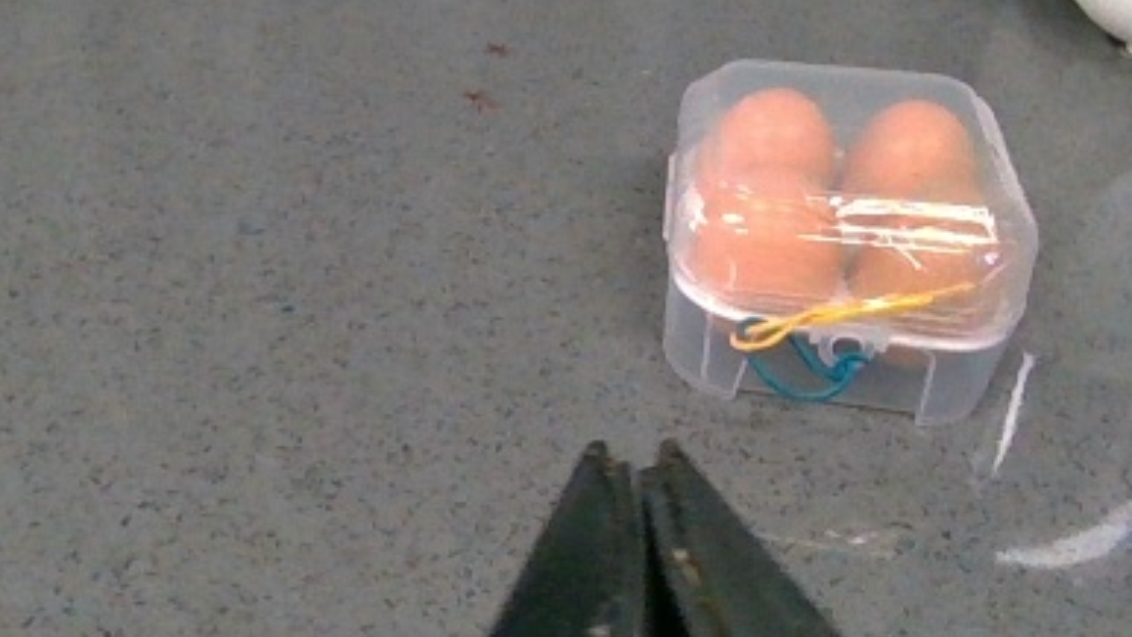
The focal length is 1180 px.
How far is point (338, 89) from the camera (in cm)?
48.4
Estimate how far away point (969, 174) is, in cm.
32.9
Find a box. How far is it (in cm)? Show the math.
Location: (849, 221)
Opposite edges: (668, 212), (1031, 264)
Span in pixels = sqrt((1031 - 668)^2 + (264 - 212)^2) = 367 px
Physical span: about 9.8 cm
Depth = focal length * physical span / span in pixels = 1180 * 9.8 / 367 = 31.5 cm
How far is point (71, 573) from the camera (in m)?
0.28
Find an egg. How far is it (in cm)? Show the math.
Location: (913, 154)
Opposite edges: (849, 149), (975, 149)
Span in pixels = 975 - 849 = 126 px
Physical span: about 3.6 cm
Depth = focal length * physical span / span in pixels = 1180 * 3.6 / 126 = 33.7 cm
